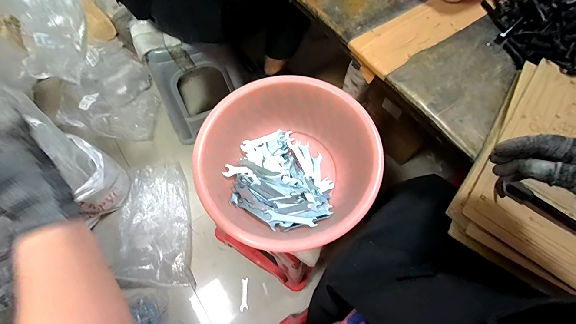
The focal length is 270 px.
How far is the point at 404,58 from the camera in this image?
55.2 cm

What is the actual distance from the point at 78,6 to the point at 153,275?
110.3cm

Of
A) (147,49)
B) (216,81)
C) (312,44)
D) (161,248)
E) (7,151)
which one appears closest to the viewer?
(7,151)

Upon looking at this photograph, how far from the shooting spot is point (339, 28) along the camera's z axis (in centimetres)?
58.1

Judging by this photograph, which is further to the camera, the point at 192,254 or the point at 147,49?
the point at 192,254

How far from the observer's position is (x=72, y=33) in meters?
1.11

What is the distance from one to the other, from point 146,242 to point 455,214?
3.576 ft

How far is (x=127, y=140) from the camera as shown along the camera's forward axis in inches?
51.75

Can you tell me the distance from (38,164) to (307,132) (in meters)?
0.54

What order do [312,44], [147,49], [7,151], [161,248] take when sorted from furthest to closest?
[312,44] > [161,248] > [147,49] > [7,151]

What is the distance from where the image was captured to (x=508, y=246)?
1.221 ft

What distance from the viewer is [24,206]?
0.24 meters

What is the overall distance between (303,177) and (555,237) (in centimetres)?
43.1

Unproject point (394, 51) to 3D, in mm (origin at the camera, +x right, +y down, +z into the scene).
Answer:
(221, -231, 564)

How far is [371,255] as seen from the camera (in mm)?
456

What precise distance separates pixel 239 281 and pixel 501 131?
96.1cm

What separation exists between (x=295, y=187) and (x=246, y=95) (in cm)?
23.5

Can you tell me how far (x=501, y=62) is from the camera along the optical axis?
21.61 inches

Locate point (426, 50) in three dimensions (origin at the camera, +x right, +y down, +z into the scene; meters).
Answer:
(0.281, -0.226, 0.550)

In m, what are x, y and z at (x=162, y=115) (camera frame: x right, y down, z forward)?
(-0.590, -0.218, 1.277)

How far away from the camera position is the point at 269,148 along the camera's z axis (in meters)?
0.67

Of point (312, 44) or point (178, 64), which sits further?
point (312, 44)
